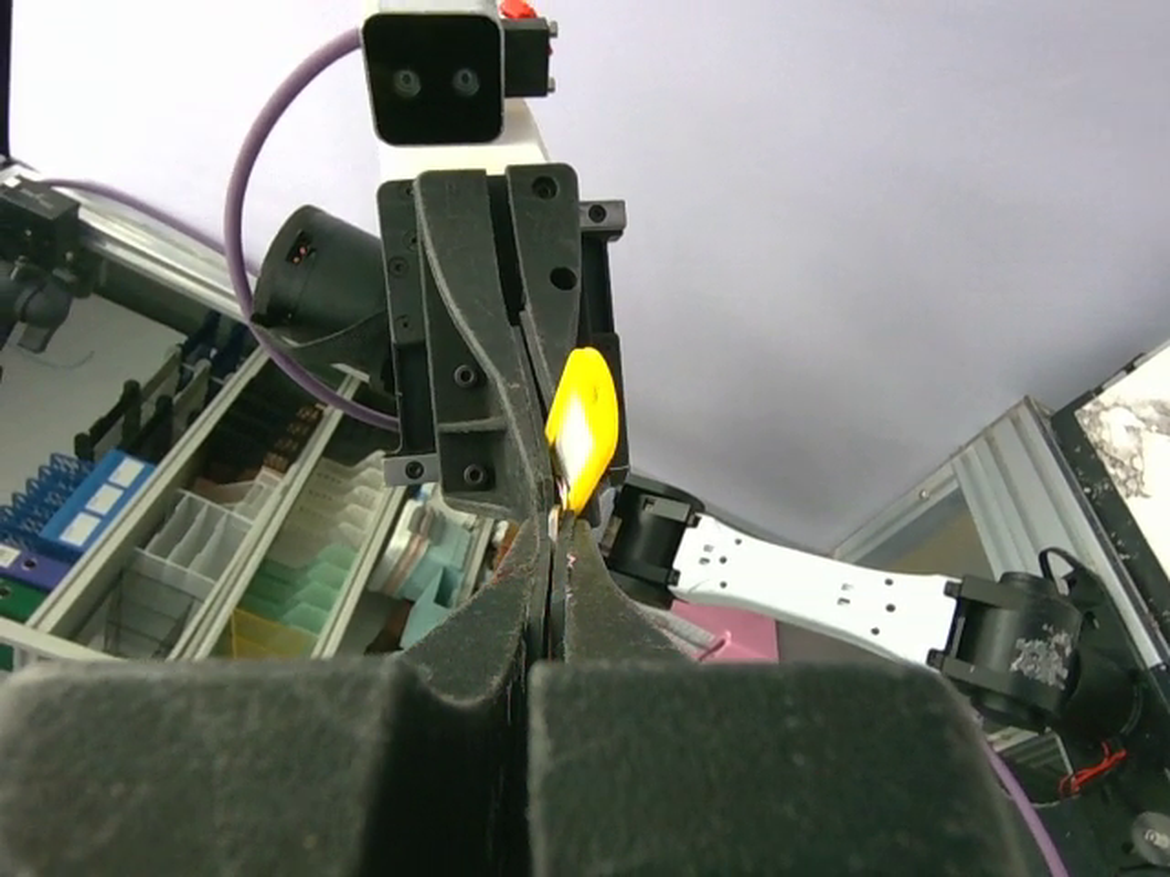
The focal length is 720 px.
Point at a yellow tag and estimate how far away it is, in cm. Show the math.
Location: (582, 419)
Opposite edges: (583, 349), (583, 508)
Size in pixels = 508 - 349 = 159 px
True size ≈ 3.2 cm
Depth = focal length · true size / size in pixels = 720 · 3.2 / 159 = 14.5 cm
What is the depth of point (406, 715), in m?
0.037
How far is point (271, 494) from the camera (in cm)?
224.8
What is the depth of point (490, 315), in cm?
19.2
